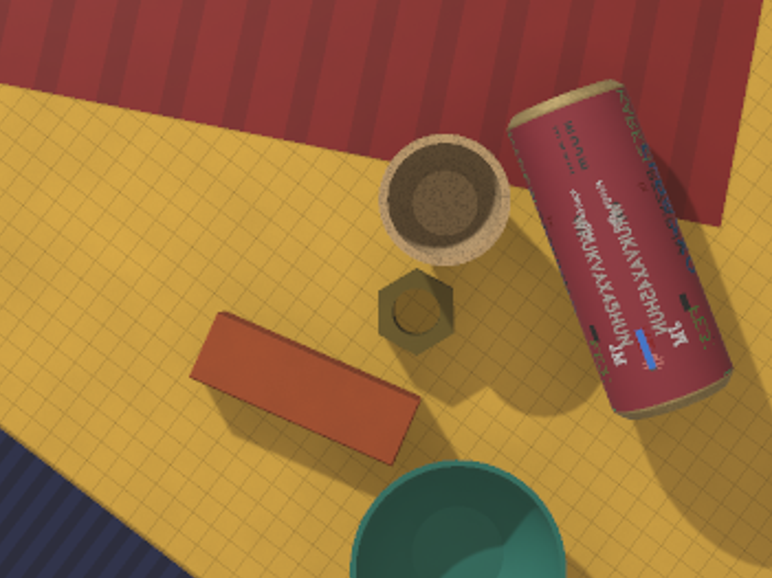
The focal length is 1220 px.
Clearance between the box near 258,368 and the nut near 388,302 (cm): 1.7
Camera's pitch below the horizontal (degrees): 86
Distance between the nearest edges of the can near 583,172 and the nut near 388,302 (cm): 4.5
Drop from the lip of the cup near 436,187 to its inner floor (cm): 4.2
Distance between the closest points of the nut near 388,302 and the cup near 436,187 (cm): 1.0
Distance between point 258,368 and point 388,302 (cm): 6.1
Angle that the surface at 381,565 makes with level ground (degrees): 46
